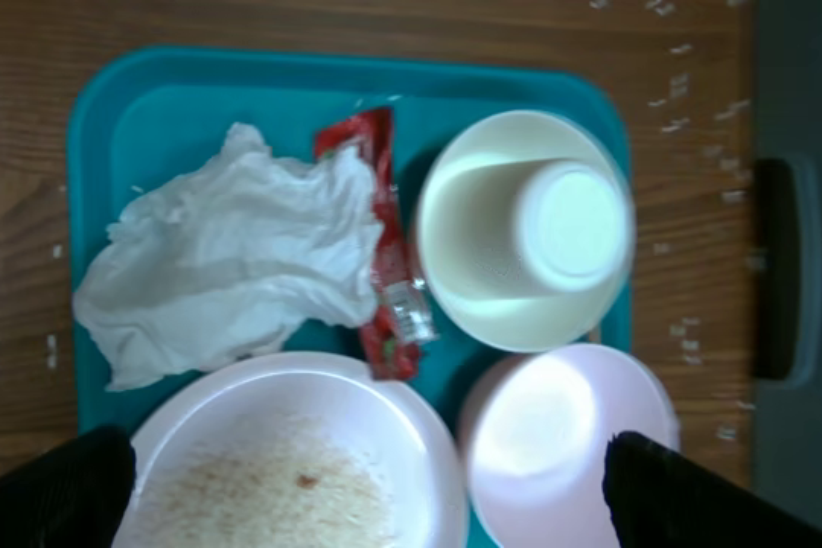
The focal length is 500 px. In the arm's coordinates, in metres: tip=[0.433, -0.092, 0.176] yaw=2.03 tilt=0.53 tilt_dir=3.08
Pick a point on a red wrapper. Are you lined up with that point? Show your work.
Red wrapper: pixel (398, 329)
Where the gripper would land: (282, 343)
Error right in the image ~ 0.055 m
Error up in the image ~ 0.007 m
Image right, in the arm's axes = (cos(yaw), sin(yaw)) = (cos(2.03), sin(2.03)) = (-0.443, 0.896)
Image up, in the arm's axes = (-sin(yaw), cos(yaw)) = (-0.896, -0.443)
Move = error right * image right + error up * image up = 0.055 * (-0.443, 0.896) + 0.007 * (-0.896, -0.443) = (-0.031, 0.046) m
Target = tip + move = (0.433, -0.092) + (-0.031, 0.046) = (0.402, -0.046) m
Length of the move = sqrt((-0.031)**2 + 0.046**2) = 0.055 m
Lined up (within 0.02 m)? 0.055 >= 0.02, so no
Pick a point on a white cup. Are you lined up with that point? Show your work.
White cup: pixel (538, 230)
Where the gripper would land: (282, 343)
Error right in the image ~ 0.094 m
Error up in the image ~ 0.053 m
Image right, in the arm's axes = (cos(yaw), sin(yaw)) = (cos(2.03), sin(2.03)) = (-0.443, 0.896)
Image up, in the arm's axes = (-sin(yaw), cos(yaw)) = (-0.896, -0.443)
Move = error right * image right + error up * image up = 0.094 * (-0.443, 0.896) + 0.053 * (-0.896, -0.443) = (-0.089, 0.061) m
Target = tip + move = (0.433, -0.092) + (-0.089, 0.061) = (0.344, -0.031) m
Length of the move = sqrt((-0.089)**2 + 0.061**2) = 0.108 m
Lined up (within 0.02 m)? 0.108 >= 0.02, so no
